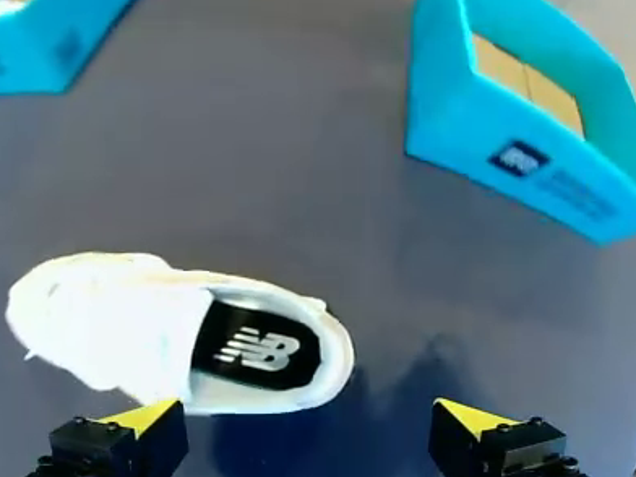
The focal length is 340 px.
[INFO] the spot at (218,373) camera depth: 229mm
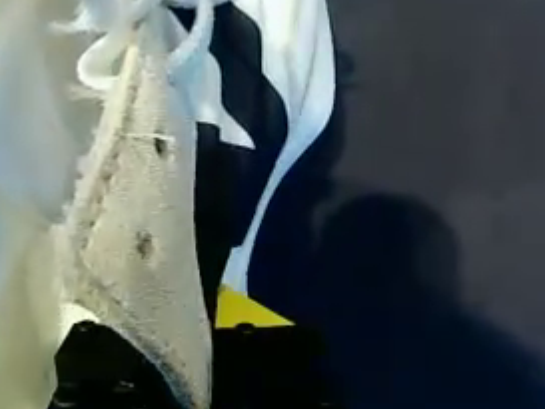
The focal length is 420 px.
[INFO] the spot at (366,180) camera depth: 207mm
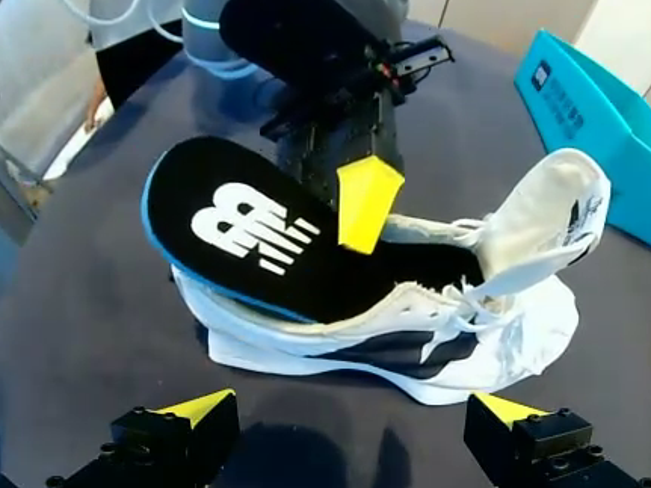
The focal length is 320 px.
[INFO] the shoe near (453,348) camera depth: 161mm
